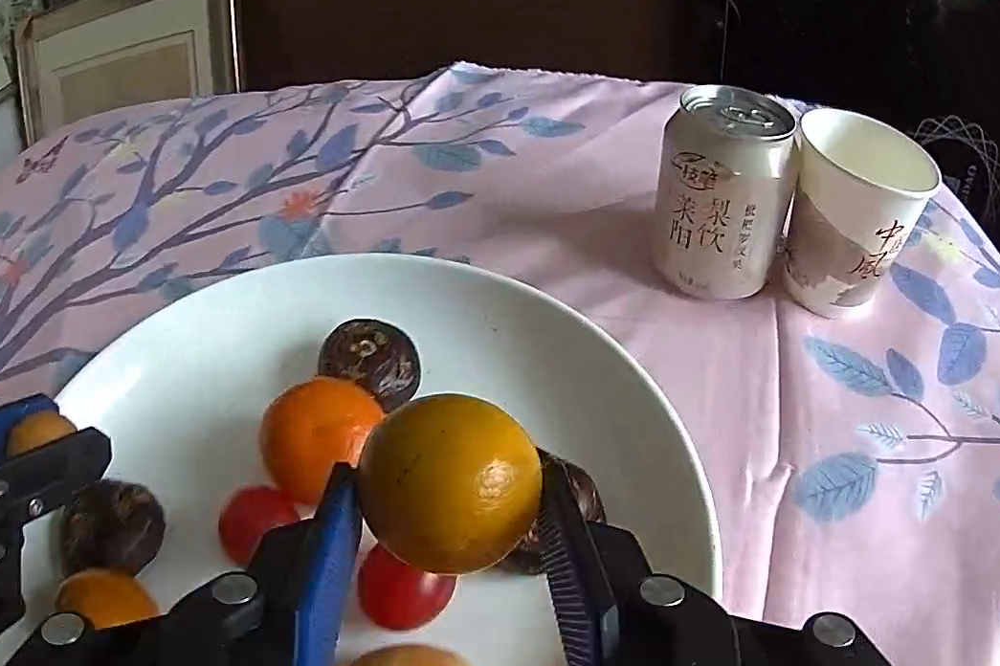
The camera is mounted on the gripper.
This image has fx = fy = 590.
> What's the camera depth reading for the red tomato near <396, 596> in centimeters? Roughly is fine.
Approximately 15 centimeters.
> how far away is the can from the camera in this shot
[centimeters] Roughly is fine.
Approximately 21 centimeters.
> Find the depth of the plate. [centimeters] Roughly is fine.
Approximately 24 centimeters.
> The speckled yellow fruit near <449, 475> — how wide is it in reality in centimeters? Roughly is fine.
Approximately 4 centimeters.
